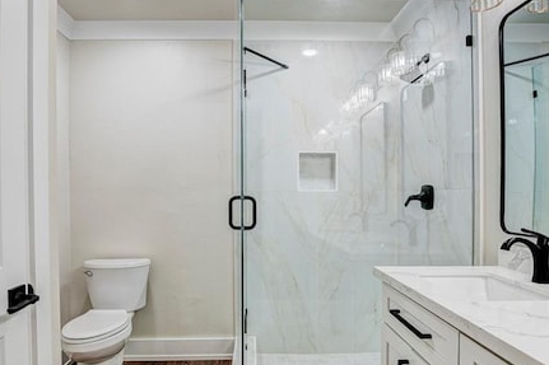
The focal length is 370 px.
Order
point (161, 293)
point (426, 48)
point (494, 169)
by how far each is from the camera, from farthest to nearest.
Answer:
point (161, 293)
point (426, 48)
point (494, 169)

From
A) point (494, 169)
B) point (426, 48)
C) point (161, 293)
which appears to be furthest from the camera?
point (161, 293)

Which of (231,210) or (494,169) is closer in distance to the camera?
(494,169)

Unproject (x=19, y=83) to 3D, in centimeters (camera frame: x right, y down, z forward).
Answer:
(-69, -27, 99)

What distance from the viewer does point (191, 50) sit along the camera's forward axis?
2.77 metres

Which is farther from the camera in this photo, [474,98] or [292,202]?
[292,202]

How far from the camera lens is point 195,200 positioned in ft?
8.99

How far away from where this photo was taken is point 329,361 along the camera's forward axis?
2313 mm

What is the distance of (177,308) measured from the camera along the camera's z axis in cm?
271

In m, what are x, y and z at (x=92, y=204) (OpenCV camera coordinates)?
(-1.36, 0.17, 2.70)

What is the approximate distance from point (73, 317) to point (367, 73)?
2.71 meters

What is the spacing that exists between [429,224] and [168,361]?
2.08 meters

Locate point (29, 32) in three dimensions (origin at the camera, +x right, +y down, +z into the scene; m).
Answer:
(-0.70, -0.43, 1.05)

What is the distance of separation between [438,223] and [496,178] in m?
0.51

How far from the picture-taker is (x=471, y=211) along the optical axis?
6.09 feet

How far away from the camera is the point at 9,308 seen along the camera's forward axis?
919 millimetres

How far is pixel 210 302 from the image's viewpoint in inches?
107

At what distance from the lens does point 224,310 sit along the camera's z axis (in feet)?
8.93

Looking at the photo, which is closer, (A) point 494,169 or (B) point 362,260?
(A) point 494,169

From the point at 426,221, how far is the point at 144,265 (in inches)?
75.2

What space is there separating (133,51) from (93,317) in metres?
1.90

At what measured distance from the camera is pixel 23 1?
40.1 inches

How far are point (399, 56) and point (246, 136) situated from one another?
1.11 metres
